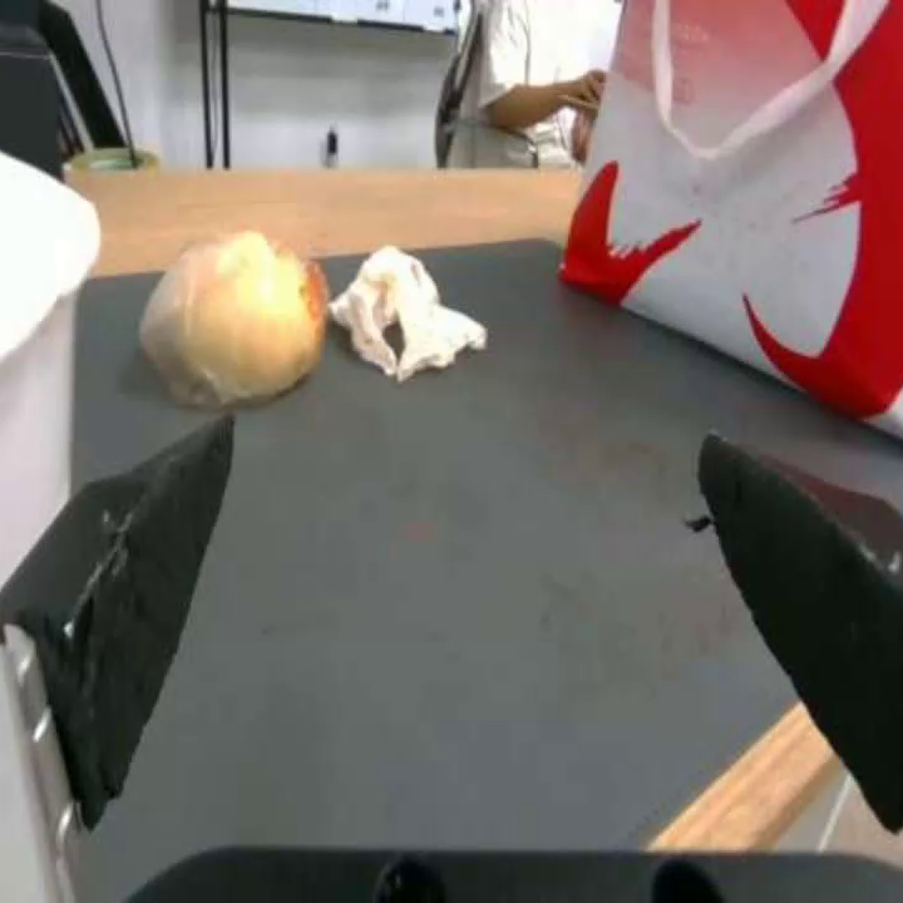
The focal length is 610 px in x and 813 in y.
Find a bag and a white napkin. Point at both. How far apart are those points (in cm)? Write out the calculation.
Bag: at (800, 198), depth ≈ 35.3 cm
White napkin: at (394, 290), depth ≈ 36.2 cm
Difference across the image ≈ 24.1 cm
Depth difference = 36.2 − 35.3 = 0.9 cm
Straight-line distance = √(difference across the image² + depth difference²) = √(24.1² + 0.9²) = 24.1 cm
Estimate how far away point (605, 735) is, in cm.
19.8
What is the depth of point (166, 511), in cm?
9.9
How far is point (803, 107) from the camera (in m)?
0.335
